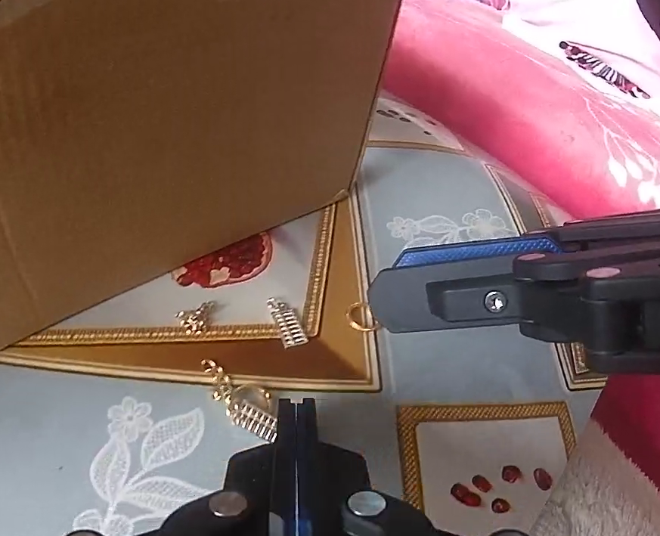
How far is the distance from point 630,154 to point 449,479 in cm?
26.3

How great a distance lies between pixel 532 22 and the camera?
479mm

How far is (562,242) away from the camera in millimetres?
135

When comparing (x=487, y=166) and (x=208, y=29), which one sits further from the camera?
(x=487, y=166)

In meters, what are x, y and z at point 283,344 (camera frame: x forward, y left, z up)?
(0.147, 0.015, -0.024)

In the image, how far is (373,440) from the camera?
129 mm

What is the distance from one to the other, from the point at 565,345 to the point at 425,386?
0.07 m

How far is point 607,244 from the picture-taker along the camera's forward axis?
0.422ft

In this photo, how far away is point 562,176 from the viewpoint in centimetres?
27.4

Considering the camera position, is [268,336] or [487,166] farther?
[487,166]

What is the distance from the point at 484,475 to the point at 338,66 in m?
0.14

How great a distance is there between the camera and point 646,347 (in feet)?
0.22

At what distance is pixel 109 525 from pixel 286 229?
12.9 centimetres

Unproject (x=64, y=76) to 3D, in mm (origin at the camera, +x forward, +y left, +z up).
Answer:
(88, 60, 45)

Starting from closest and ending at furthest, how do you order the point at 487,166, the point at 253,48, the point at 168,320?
1. the point at 253,48
2. the point at 168,320
3. the point at 487,166

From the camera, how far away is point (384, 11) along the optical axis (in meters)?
0.14

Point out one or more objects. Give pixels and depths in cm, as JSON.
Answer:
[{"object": "cardboard box", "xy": [28, 159], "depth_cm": 9.4}, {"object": "silver comb-shaped earring", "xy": [255, 416], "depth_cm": 12.7}]

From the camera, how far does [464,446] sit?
0.13 m
